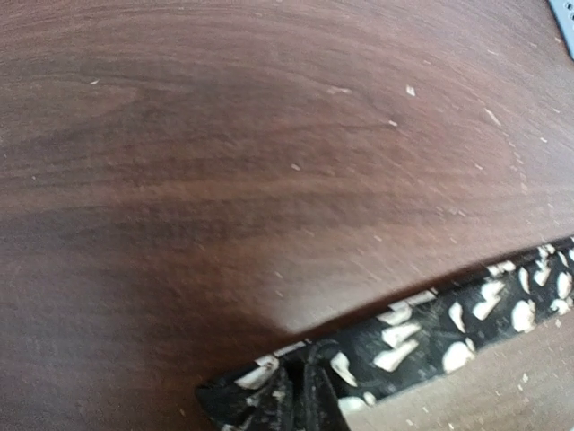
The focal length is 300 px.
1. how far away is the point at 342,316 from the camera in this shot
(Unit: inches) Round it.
Roughly 4 inches from the viewpoint.
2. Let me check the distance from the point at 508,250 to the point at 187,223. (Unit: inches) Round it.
About 6 inches apart.
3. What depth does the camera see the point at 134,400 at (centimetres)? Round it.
9 centimetres.
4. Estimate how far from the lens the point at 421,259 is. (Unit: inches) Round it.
It's 5 inches away.
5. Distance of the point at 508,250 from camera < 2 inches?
no
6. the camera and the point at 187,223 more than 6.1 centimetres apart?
yes
